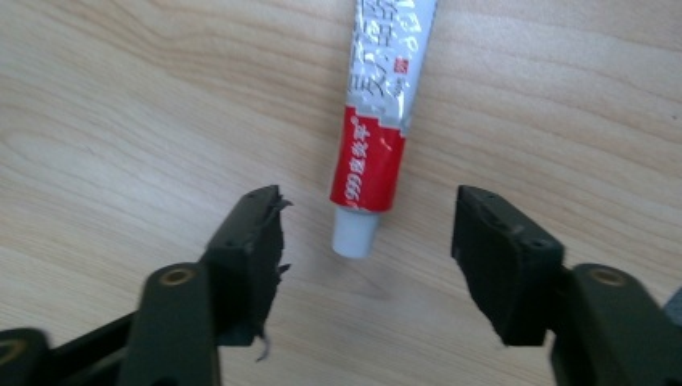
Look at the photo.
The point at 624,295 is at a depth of 60 mm.
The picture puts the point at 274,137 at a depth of 117 mm.
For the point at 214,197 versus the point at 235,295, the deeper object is the point at 214,197.
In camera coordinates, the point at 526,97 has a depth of 111 mm.
